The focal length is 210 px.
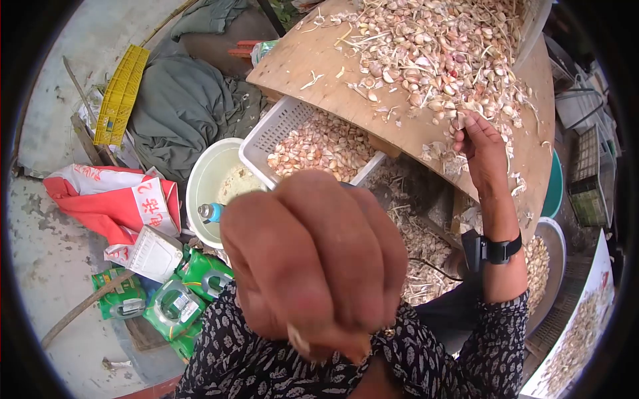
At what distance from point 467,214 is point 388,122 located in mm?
338

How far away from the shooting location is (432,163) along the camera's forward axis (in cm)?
35.6

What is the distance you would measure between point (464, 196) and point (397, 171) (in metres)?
0.350

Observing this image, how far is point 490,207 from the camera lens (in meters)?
0.221

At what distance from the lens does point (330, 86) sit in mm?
434

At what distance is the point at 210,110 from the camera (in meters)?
0.892

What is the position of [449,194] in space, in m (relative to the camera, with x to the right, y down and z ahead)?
(0.395, -0.028, 0.535)

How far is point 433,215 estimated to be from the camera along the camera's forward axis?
1.827ft

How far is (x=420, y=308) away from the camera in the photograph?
374 millimetres

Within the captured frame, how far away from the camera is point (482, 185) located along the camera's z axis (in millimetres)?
229

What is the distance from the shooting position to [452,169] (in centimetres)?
34.0

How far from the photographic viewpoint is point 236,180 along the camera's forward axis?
40.15 inches

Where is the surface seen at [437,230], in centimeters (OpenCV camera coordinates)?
(45.7, 10.5, 69.8)

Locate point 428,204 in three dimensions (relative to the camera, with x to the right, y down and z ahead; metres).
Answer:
(0.424, 0.004, 0.717)
